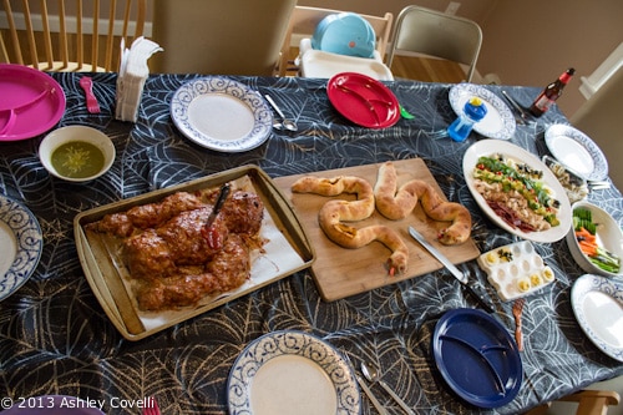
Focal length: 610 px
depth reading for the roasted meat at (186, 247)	4 ft.
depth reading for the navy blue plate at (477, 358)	4 ft.
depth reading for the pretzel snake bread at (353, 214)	4 ft.
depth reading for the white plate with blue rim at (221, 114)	5 ft.
